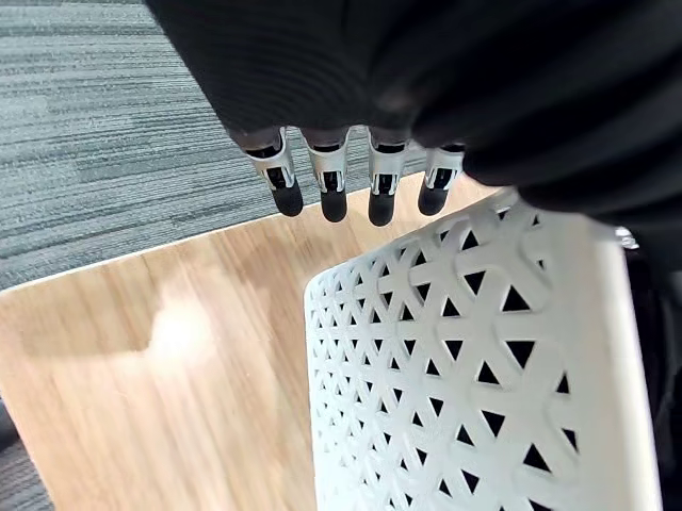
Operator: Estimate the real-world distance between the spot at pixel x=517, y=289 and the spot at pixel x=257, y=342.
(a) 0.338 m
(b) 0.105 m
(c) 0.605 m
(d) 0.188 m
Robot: d
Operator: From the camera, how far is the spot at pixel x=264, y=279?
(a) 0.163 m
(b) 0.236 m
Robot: b
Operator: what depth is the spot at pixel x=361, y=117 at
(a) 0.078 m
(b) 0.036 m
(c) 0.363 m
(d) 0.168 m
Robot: a
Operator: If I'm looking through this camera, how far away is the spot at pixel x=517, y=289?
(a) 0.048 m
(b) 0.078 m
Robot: b
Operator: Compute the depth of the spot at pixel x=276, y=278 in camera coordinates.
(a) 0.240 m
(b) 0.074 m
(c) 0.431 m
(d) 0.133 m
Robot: a
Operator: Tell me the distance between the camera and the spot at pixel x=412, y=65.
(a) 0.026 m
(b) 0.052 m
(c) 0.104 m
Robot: b
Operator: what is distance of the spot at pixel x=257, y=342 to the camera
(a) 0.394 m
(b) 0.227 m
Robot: b
